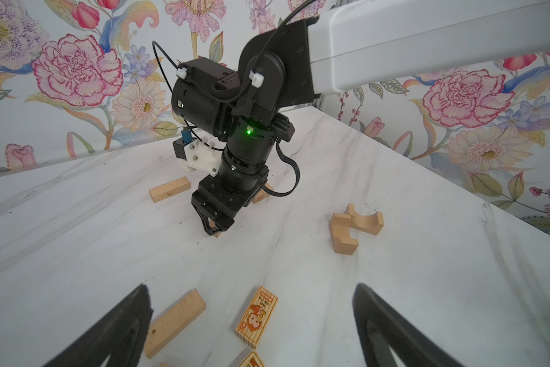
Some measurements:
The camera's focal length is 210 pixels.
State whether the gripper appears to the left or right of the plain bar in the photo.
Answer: Right.
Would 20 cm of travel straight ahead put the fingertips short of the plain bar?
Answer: No.
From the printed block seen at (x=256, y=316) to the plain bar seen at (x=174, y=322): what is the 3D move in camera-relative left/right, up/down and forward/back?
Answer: Left: 10 cm / down: 0 cm / back: 1 cm.
